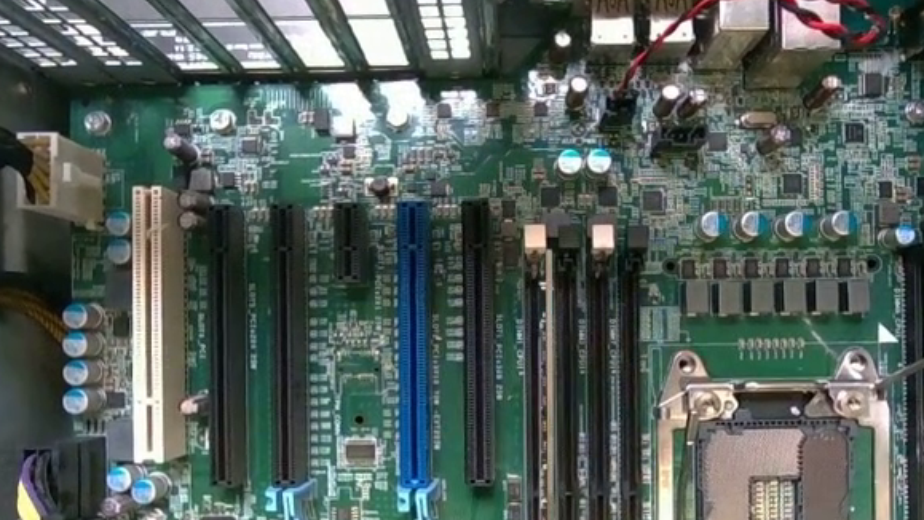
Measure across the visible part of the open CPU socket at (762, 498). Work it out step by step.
True span ≈ 7.7 cm
Edge pixels: (657, 500), (890, 496)
Apparent span = √((890 - 657)² + (500 - 496)²) = 233 px
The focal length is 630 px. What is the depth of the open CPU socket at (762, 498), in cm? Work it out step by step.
Distance = focal length × true span / apparent span = 630 × 7.7 / 233 = 20.8 cm
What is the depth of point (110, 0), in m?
0.161
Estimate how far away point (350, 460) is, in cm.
20.6
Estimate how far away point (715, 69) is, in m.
0.205
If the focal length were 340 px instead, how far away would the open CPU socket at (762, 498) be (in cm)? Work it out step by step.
Distance = focal length × true span / apparent span = 340 × 7.7 / 233 = 11.2 cm
